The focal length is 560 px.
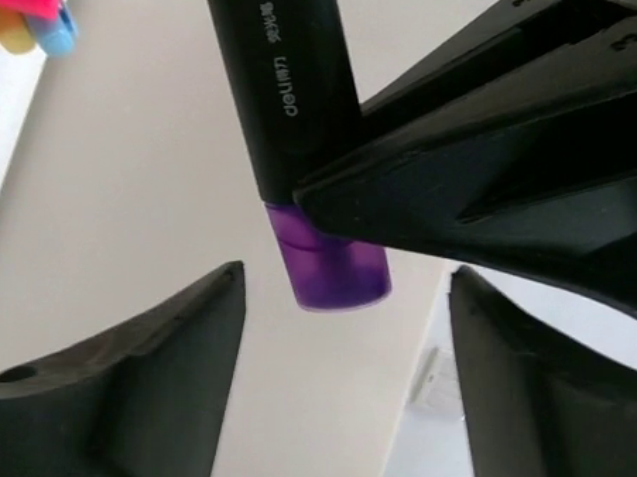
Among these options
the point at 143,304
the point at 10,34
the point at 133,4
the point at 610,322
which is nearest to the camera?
the point at 10,34

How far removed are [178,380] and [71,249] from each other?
0.612 meters

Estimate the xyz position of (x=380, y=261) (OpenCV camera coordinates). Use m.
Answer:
(0.016, 0.006, 0.141)

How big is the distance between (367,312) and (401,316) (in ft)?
0.144

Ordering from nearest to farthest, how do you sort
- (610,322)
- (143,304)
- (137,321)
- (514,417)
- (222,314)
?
(514,417) → (137,321) → (222,314) → (143,304) → (610,322)

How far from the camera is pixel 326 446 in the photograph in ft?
2.374

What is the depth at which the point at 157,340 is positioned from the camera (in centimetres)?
9.5

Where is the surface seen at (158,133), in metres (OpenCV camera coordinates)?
(-0.181, -0.121, 0.643)

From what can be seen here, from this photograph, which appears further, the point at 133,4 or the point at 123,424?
the point at 133,4

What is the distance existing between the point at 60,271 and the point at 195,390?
61.2 cm

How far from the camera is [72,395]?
0.070 m

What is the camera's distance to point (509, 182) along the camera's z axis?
4.57 inches

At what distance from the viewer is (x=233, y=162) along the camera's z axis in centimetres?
65.4

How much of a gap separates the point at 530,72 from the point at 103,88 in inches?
23.95

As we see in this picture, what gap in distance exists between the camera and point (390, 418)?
0.723 metres

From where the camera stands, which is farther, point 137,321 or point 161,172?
point 161,172

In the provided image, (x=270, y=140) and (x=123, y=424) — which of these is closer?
(x=123, y=424)

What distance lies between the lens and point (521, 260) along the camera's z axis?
0.422 ft

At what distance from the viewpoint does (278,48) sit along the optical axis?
0.374 ft

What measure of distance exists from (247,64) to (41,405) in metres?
0.078

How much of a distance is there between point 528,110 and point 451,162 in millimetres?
19

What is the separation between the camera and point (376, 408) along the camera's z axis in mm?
719

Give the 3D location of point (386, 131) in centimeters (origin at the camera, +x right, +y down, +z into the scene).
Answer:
(1.6, -2.5, 12.8)
